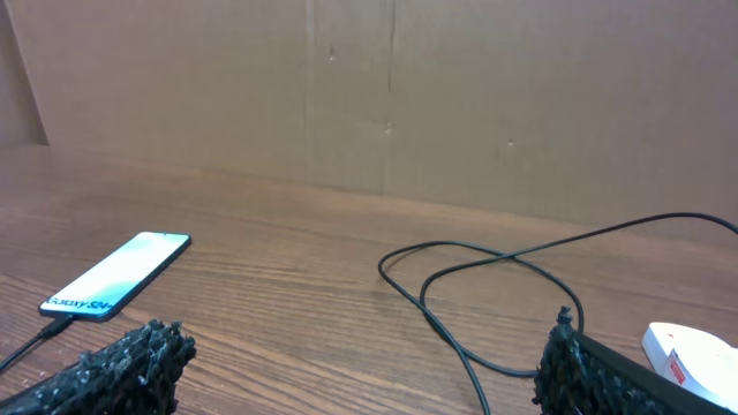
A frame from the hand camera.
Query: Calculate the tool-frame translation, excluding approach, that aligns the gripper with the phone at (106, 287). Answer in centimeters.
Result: Left by 27.7 centimeters, down by 17.1 centimeters.
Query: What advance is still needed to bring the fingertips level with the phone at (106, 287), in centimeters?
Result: 24.8 centimeters.
